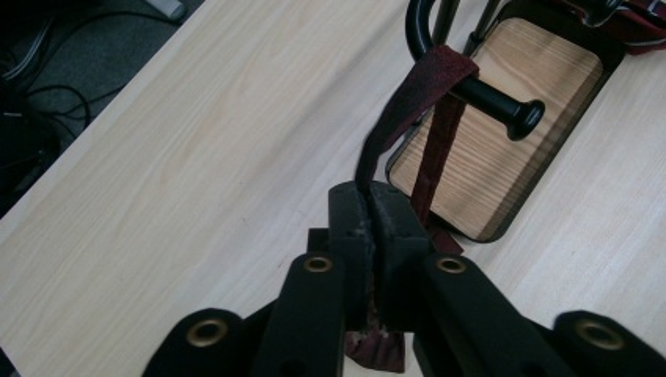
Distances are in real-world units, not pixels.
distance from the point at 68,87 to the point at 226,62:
1277 mm
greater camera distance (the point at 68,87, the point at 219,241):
the point at 68,87
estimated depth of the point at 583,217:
264 mm
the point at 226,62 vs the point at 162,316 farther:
the point at 226,62
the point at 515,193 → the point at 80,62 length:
1560 mm
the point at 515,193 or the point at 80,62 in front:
the point at 515,193
